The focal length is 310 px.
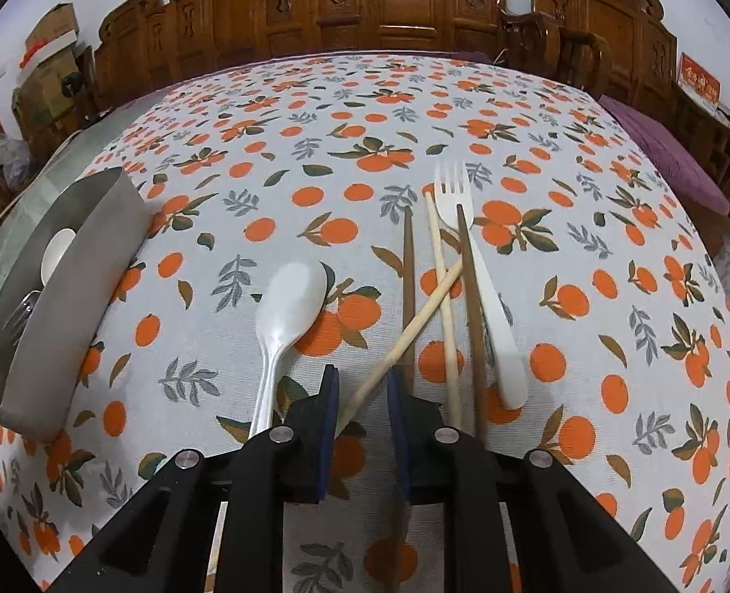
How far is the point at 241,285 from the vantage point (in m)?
0.163

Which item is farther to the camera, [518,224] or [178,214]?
[178,214]

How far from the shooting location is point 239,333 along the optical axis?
0.147 m

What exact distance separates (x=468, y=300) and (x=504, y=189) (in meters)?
0.104

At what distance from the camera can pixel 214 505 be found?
0.061m

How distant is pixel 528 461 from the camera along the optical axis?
6.4cm

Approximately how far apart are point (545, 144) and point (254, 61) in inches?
48.86

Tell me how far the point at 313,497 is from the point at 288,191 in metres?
0.193

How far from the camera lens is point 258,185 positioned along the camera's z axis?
0.214 metres

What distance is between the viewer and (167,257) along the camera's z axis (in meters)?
0.182

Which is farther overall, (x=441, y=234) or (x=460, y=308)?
(x=441, y=234)

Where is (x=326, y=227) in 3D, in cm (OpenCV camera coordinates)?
(-2.3, -4.2, 18.3)

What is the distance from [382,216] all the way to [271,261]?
72 millimetres

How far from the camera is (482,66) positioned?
1.298 ft

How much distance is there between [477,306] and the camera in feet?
0.480

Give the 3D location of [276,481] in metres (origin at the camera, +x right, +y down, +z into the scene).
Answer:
(-0.021, 0.044, 0.062)

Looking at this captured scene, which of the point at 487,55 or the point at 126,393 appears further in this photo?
the point at 487,55

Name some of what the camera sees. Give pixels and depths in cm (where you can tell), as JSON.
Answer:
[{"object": "metal tray", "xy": [87, 258]}, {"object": "white plastic spoon", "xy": [288, 308], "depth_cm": 13.9}, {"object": "white fork", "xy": [485, 282], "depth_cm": 15.4}]
